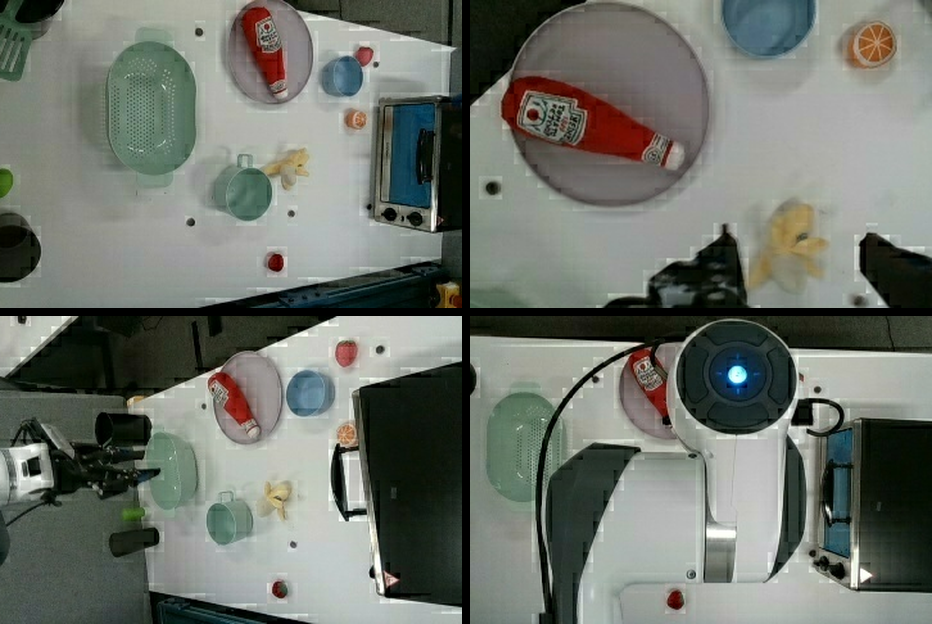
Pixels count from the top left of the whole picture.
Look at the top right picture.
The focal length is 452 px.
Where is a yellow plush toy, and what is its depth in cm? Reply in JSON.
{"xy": [790, 245], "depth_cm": 56.4}
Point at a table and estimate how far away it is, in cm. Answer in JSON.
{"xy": [837, 154], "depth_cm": 56.8}
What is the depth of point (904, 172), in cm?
57.0
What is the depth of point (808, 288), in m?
0.564
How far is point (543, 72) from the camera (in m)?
0.532
